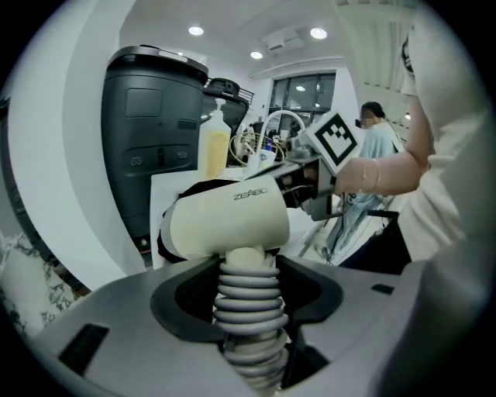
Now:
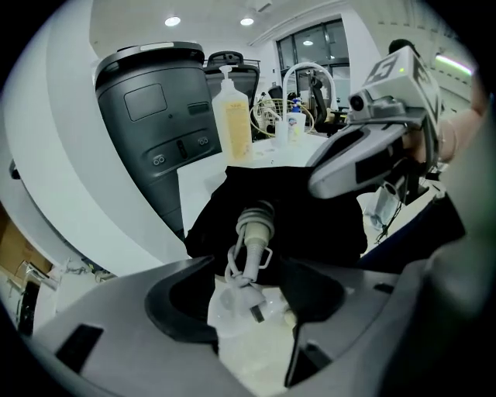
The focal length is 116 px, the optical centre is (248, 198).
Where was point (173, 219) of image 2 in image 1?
[134, 223]
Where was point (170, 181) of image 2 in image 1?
[141, 184]
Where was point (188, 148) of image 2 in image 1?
[167, 158]
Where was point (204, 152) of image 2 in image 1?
[181, 165]
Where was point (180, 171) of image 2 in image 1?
[154, 178]
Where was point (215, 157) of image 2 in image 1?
[190, 173]
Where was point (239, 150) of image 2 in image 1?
[212, 172]
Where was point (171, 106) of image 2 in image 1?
[164, 115]
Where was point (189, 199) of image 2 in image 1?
[159, 205]
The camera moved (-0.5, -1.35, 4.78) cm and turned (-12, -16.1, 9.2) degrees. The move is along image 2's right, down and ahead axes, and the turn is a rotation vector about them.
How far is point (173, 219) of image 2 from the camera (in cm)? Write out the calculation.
Match in image 1: (134, 223)
Lens distortion: too large to triangulate
Estimated depth ~ 56.7 cm
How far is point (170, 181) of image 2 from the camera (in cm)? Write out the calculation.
Match in image 1: (141, 184)
Lens distortion: too large to triangulate
Estimated depth ~ 49.1 cm
